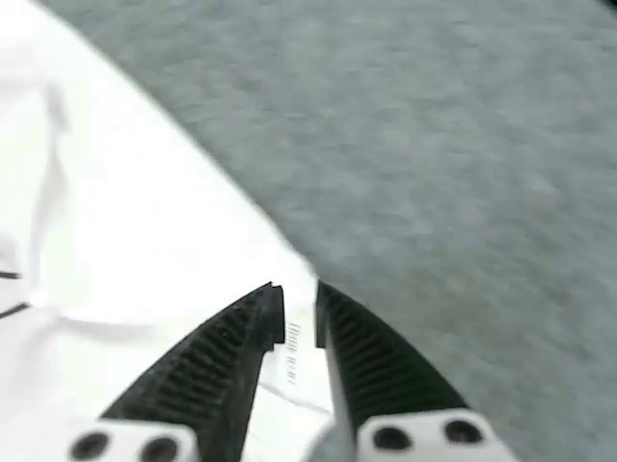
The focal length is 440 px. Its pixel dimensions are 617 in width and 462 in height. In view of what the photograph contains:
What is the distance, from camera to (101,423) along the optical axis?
76 mm

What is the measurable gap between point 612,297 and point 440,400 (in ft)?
0.70

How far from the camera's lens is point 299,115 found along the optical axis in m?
0.21

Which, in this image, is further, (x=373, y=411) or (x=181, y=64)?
(x=181, y=64)

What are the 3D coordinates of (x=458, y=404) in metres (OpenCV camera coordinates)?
(0.029, 0.033, 0.082)

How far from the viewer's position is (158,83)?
0.20 meters

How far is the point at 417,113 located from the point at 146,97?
0.424ft

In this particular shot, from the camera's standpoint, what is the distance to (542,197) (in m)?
0.23

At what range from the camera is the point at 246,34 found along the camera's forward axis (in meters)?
0.21

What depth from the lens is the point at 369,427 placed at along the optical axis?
2.98 inches

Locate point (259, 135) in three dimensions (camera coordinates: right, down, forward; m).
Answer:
(-0.020, -0.043, 0.207)

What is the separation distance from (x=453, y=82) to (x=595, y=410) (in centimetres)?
19.7

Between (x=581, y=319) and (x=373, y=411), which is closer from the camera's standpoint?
(x=373, y=411)

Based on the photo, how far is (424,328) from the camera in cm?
22.2

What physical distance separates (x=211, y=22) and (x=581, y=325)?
0.25m

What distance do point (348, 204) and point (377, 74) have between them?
0.07m

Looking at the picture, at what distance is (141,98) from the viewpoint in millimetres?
194

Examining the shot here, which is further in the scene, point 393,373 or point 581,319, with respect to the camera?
point 581,319

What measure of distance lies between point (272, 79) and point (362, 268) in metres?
0.10

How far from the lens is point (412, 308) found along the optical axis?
0.725 feet

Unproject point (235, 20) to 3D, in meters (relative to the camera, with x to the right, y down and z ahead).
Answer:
(-0.031, -0.096, 0.205)
